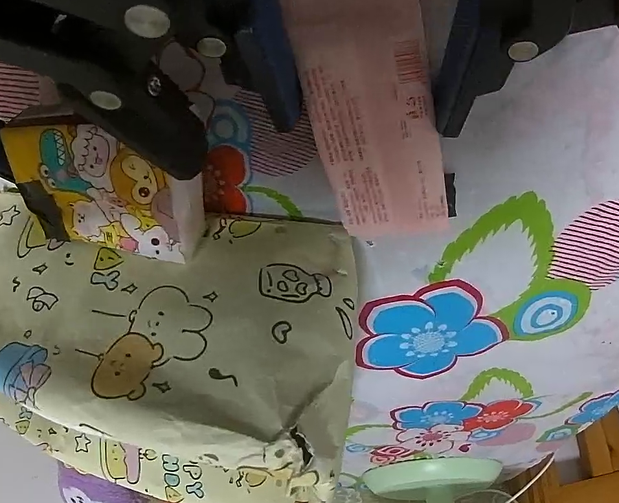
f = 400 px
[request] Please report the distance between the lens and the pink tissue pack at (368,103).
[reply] 11 cm.
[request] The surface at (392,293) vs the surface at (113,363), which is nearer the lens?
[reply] The surface at (113,363).
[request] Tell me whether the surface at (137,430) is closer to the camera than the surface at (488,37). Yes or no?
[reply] No.
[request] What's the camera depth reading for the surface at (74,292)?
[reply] 12 cm.
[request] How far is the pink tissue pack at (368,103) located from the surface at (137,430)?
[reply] 11 cm.
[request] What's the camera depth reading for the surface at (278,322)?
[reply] 11 cm.
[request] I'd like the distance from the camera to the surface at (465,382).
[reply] 24 cm.
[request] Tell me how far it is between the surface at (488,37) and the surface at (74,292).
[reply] 14 cm.
